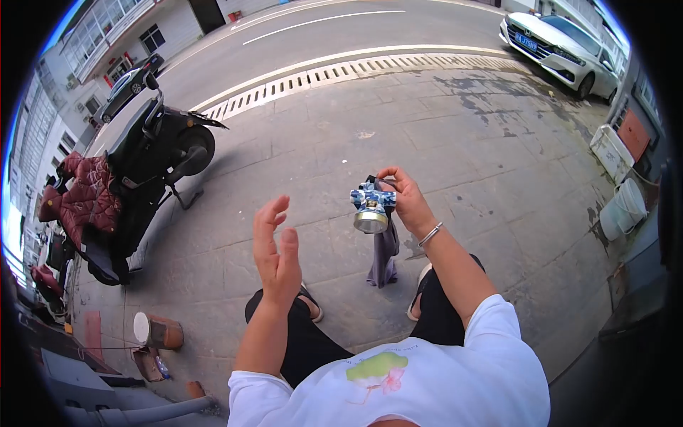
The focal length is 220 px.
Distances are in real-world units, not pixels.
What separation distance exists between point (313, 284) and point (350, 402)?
2.260 ft

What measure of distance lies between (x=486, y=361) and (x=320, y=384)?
23.7cm

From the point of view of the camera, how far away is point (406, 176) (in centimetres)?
35.9

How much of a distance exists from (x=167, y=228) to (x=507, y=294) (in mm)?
2024

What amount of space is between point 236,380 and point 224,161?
1517 mm

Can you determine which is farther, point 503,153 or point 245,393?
point 503,153

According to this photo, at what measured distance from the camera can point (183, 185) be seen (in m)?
1.354

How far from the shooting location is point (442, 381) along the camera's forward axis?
0.627ft

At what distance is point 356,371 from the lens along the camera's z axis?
287 millimetres

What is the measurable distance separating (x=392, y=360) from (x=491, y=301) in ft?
0.636

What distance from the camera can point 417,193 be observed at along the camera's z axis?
1.143 feet

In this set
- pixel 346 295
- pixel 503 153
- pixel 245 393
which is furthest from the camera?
pixel 503 153

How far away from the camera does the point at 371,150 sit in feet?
4.179

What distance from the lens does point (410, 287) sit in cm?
83.6

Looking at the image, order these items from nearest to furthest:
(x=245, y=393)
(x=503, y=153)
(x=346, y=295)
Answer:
1. (x=245, y=393)
2. (x=346, y=295)
3. (x=503, y=153)

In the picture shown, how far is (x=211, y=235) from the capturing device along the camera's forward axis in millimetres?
1152

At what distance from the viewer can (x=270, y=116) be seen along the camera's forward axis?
5.515 ft

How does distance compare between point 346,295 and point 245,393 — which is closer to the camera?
point 245,393

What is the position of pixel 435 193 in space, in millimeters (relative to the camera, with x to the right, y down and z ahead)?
(485, -106, 1039)

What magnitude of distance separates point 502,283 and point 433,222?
0.743 meters

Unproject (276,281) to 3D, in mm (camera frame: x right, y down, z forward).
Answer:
(-75, 80, 246)

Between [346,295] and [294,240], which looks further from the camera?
[346,295]

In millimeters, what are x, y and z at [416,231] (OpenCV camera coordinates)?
(130, 30, 356)
